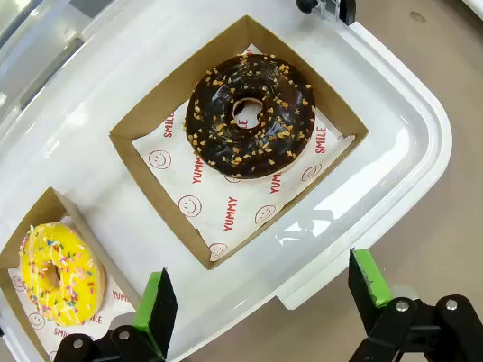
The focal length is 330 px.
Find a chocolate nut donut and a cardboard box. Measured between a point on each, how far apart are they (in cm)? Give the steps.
Chocolate nut donut: pixel (252, 153), depth ≈ 21.1 cm
Cardboard box: pixel (172, 91), depth ≈ 24.7 cm
Gap across the image ≈ 8.0 cm
Depth gap = 24.7 - 21.1 = 3.6 cm
Distance = √(gap across the image² + depth gap²) = √(8.0² + 3.6²) = 8.8 cm
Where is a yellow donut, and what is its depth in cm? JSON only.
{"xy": [62, 275], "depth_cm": 22.4}
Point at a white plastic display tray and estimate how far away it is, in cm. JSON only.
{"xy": [56, 145], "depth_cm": 28.1}
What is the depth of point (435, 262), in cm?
21.5
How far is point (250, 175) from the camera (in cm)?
21.8
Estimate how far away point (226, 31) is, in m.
0.23
